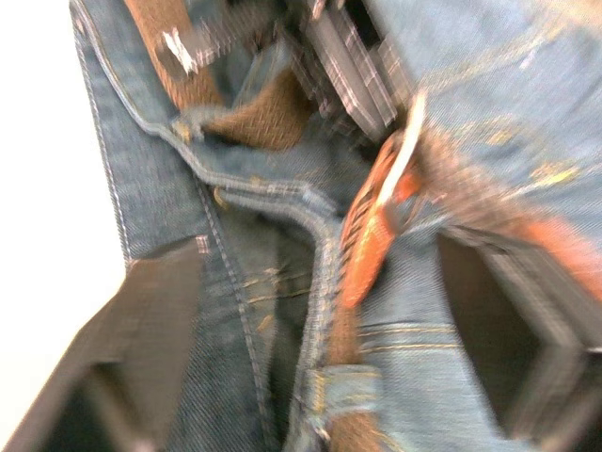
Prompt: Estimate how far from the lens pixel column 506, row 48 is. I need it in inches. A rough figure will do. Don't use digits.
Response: nine inches

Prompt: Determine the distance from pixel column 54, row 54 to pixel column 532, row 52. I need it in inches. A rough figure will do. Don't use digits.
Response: twelve inches

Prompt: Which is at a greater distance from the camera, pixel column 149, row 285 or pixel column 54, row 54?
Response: pixel column 54, row 54

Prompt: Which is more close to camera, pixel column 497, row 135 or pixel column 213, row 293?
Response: pixel column 213, row 293

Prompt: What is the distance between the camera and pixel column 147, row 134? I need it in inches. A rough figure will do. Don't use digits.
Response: seven inches

